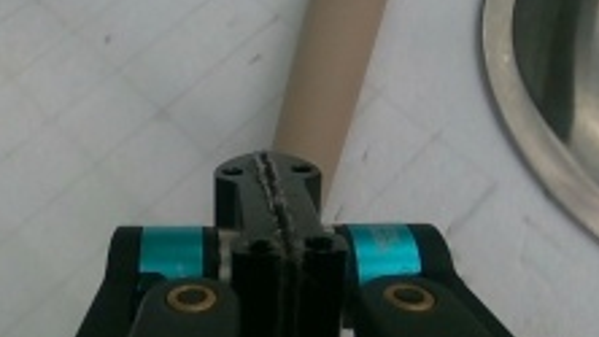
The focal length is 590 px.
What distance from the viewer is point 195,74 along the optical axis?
0.549 ft

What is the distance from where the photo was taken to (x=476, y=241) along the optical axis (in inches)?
6.14

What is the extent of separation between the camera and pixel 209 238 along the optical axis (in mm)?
82

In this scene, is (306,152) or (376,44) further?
(376,44)

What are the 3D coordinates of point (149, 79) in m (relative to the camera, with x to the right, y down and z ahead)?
(-0.043, -0.026, 0.165)

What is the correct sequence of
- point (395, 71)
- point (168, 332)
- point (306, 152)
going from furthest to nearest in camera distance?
point (395, 71)
point (306, 152)
point (168, 332)

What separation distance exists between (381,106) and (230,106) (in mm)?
42

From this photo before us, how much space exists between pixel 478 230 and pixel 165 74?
0.09 meters

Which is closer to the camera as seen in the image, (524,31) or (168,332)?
(168,332)

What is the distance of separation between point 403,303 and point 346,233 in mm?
16

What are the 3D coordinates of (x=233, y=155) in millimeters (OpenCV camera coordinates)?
(-18, -4, 158)

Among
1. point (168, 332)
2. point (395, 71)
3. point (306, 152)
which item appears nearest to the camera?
point (168, 332)

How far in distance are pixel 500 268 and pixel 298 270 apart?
0.300 feet

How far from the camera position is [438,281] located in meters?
0.08

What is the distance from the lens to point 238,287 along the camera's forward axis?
0.08m

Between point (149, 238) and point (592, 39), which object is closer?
point (149, 238)

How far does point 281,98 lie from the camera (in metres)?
0.17

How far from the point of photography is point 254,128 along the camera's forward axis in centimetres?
16.2

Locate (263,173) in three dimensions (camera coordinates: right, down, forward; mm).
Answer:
(-6, 1, 99)

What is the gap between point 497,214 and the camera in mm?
160

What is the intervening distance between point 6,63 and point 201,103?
0.195ft

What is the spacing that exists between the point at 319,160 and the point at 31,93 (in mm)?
84

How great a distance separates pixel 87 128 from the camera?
6.13 inches
